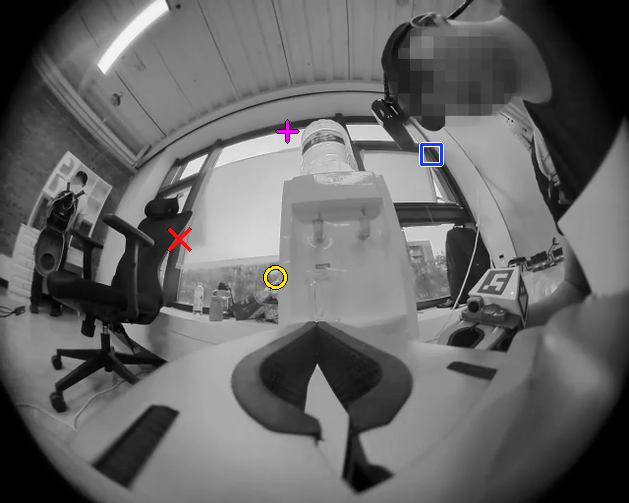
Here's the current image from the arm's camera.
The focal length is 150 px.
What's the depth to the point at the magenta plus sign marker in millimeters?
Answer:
1562
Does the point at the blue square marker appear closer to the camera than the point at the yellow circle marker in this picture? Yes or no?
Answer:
no
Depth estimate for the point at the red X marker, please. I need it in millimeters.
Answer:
1124
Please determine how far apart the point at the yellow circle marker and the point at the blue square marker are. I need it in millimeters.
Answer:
1836
